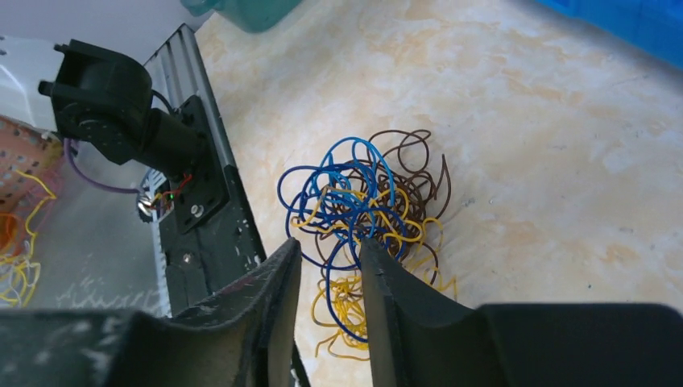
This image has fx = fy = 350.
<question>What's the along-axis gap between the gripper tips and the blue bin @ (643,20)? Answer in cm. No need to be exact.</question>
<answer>Estimated 10 centimetres.</answer>
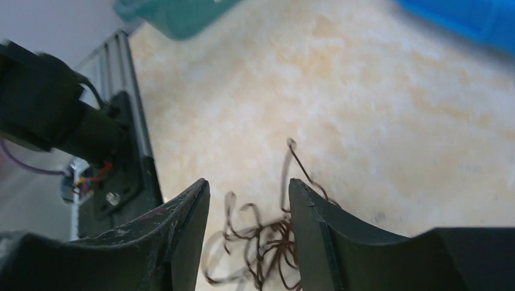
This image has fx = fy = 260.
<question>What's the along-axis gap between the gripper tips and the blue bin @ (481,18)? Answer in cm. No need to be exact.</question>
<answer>Estimated 9 centimetres.</answer>
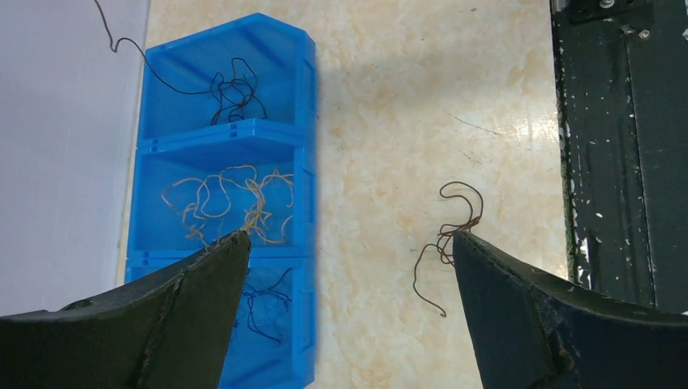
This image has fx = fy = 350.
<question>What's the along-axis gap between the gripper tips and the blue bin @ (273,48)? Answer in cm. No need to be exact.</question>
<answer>Estimated 40 centimetres.</answer>
